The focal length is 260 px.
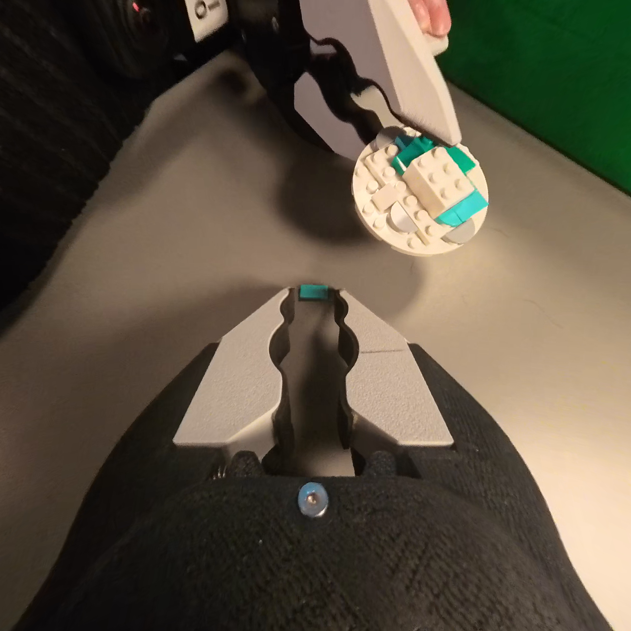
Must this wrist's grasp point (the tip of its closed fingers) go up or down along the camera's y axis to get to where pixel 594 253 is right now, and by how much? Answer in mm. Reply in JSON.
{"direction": "up", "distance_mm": 23}

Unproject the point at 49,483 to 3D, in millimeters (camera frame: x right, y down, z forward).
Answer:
(-135, 85, 134)

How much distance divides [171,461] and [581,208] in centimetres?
24.4

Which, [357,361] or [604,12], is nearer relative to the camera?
[357,361]

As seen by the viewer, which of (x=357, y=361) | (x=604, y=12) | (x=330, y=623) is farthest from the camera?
(x=604, y=12)

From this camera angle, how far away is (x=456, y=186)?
0.106 metres

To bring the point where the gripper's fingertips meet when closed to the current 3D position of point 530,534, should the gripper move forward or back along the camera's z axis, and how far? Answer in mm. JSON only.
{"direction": "back", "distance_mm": 105}

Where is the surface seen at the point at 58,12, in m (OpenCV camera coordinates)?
(-0.121, -0.142, 0.124)

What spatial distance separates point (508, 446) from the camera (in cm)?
6.3

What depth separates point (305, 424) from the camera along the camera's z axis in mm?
136

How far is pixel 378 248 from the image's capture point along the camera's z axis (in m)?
0.163

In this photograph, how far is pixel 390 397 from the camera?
0.075 meters

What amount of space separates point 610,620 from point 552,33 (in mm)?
276

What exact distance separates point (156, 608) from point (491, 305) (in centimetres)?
17.2

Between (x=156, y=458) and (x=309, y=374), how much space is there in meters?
0.089

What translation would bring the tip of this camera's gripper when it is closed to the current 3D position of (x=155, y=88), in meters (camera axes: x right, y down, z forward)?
(-0.124, -0.162, 0.052)

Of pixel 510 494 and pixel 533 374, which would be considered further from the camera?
pixel 533 374

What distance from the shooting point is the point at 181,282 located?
163 millimetres

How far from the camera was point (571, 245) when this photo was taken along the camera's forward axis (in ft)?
0.516

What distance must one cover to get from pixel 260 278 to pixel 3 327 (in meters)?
0.159

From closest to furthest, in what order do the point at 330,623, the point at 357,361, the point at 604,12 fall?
the point at 330,623
the point at 357,361
the point at 604,12

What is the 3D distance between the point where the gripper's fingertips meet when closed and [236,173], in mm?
108

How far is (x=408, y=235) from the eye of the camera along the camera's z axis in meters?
0.116

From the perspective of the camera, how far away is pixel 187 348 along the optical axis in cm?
15.1

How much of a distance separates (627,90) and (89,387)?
0.324 m

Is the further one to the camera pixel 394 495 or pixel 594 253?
pixel 594 253

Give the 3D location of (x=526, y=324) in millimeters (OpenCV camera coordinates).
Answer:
(116, 5, 145)
